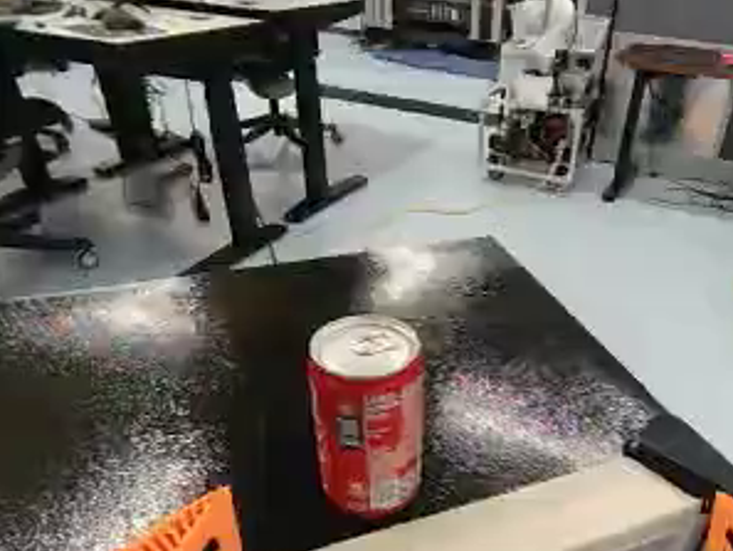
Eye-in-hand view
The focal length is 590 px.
1. Along the viewing direction, how far away is the spot at (712,21)?
A) 5.7 m B) 2.9 m
B)
2. Is the red can near (368,416) in front of the fridge near (132,369), as seen from the camera?
A) No B) Yes
B)
3. Estimate the distance between the camera and the spot at (655,203).
A) 1.6 m B) 2.9 m C) 5.3 m
B)
4. How far back from the lens is the spot at (99,166)?
A) 4.6 m B) 3.3 m
B)
5. distance camera the spot at (45,174)
A) 4.2 m B) 2.9 m
B)
6. is the camera less than 0.2 m away from the spot at (440,438)
A) Yes B) No
B)
7. Checking: how far is the spot at (418,43) from my camera right now?
A) 11.6 m B) 6.2 m
B)
